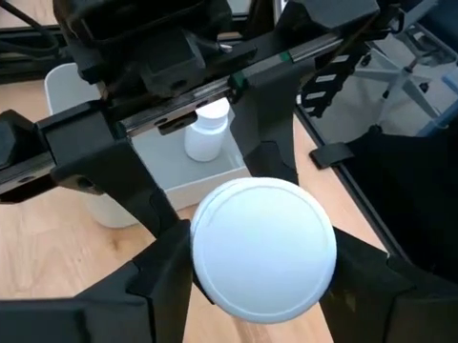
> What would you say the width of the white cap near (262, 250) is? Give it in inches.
About 1.5 inches
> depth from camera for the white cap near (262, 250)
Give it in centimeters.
About 7.5 centimeters
